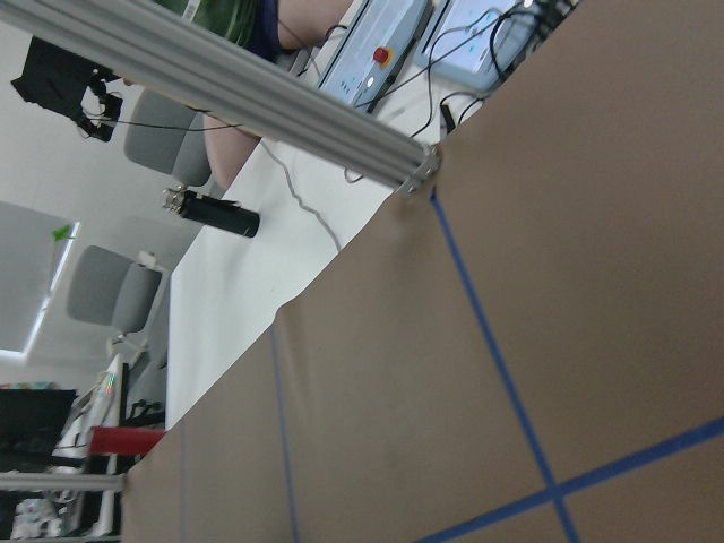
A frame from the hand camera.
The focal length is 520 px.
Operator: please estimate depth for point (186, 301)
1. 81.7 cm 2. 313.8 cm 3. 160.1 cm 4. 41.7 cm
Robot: 3
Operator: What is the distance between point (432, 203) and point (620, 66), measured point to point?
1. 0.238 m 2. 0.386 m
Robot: 1
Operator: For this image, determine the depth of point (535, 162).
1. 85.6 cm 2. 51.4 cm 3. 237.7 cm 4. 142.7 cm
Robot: 2
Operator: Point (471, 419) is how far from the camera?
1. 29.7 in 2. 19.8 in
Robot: 2
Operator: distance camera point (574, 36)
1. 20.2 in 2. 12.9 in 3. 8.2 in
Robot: 1
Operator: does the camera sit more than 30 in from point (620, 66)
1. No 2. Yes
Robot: 1
